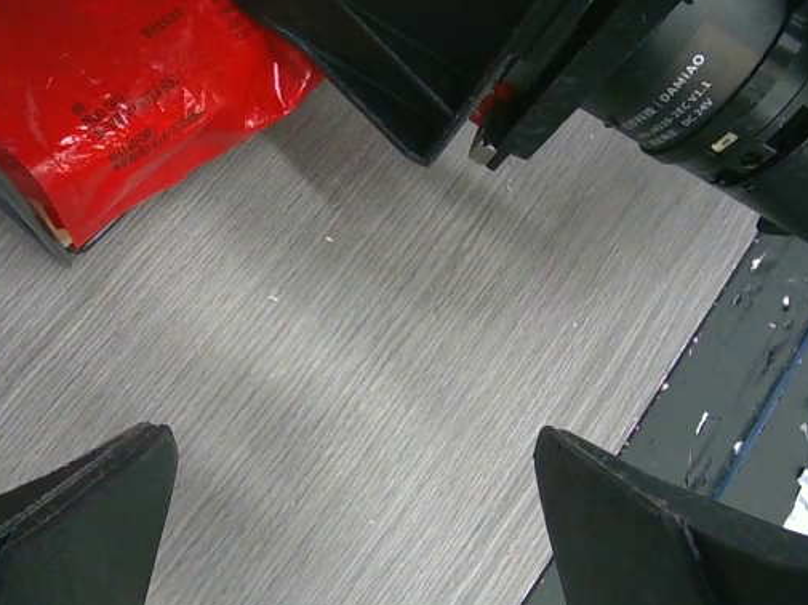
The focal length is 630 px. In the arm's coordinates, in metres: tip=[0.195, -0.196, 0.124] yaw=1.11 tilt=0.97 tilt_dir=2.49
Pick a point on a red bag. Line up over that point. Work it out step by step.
Red bag: at (98, 85)
Going straight down, the gripper lands at: (280, 424)
Gap right in the picture ≈ -0.063 m
Gap up in the picture ≈ 0.096 m
Picture right, in the arm's axes = (cos(yaw), sin(yaw)) = (cos(1.11), sin(1.11)) = (0.445, 0.896)
Picture up, in the arm's axes = (-sin(yaw), cos(yaw)) = (-0.896, 0.445)
Move = gap right × picture right + gap up × picture up = -0.063 × (0.445, 0.896) + 0.096 × (-0.896, 0.445) = (-0.114, -0.014) m
New position = tip + move = (0.195, -0.196) + (-0.114, -0.014) = (0.081, -0.210) m
Length of the move = √((-0.114)² + (-0.014)²) = 0.115 m
Lined up to begin with (within 0.02 m)? 0.115 ≥ 0.02, so no
